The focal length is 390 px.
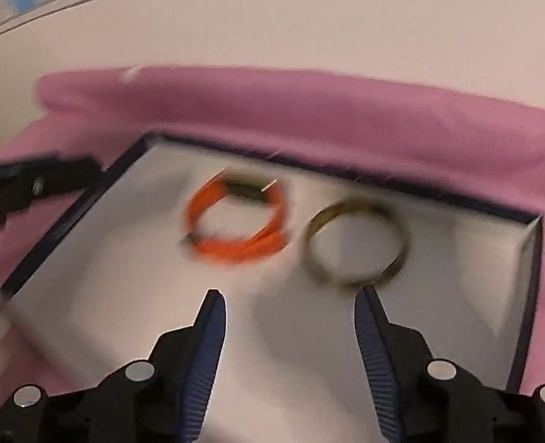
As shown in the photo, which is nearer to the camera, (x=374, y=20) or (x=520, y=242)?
(x=520, y=242)

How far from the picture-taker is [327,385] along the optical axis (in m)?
0.17

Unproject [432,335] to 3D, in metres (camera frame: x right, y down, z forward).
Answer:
(0.079, 0.058, 0.175)

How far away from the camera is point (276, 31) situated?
0.28m

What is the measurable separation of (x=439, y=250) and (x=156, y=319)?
170 millimetres

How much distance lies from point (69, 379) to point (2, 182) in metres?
0.14

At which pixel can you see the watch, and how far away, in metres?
(236, 225), 0.252 metres

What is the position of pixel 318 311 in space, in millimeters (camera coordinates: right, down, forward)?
(24, 48, 201)

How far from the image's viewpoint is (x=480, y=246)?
198mm

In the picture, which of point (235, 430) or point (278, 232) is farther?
point (278, 232)

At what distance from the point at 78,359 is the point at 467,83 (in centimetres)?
31.8

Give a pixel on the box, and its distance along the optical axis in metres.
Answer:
[528,304], 0.148 metres

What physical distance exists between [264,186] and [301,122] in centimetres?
9.1

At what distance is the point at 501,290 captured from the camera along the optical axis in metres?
0.18

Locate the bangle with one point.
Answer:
(359, 251)

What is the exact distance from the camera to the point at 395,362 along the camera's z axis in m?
0.08

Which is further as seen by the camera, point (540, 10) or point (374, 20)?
point (374, 20)

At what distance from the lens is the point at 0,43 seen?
564mm

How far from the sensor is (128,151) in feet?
0.98

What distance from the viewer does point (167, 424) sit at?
67 millimetres
